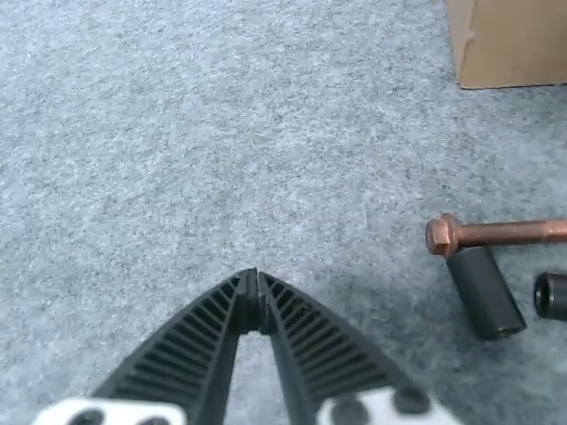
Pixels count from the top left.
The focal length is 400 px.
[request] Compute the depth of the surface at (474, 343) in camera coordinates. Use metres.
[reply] 0.162
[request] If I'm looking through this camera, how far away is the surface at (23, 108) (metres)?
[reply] 0.308
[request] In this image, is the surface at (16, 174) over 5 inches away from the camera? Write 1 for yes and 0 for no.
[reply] 1
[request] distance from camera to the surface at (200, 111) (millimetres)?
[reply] 262
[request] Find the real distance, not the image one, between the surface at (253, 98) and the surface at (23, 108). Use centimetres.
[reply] 18.7
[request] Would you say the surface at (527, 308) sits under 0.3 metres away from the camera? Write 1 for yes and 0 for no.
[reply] 1
